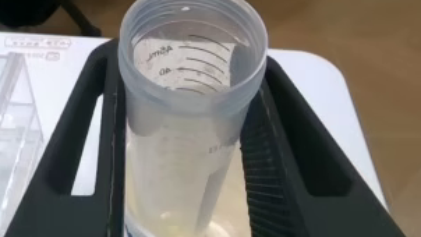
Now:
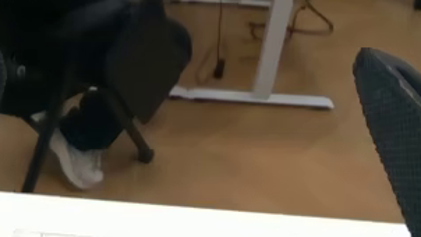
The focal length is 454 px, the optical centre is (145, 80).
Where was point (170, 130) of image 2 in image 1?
[121, 9]
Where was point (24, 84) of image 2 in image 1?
out of view
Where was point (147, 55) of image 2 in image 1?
out of view
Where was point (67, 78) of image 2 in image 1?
out of view
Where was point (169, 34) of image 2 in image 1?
out of view
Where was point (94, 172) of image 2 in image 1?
hidden
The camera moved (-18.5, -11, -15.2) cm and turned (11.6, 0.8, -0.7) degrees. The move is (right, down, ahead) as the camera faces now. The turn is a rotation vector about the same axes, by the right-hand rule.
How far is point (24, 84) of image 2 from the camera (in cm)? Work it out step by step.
Same point in image 1: out of view, so can't triangulate
Depth ≈ 100.9 cm
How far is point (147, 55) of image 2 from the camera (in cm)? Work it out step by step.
Same point in image 1: out of view, so can't triangulate
Depth ≈ 113.5 cm
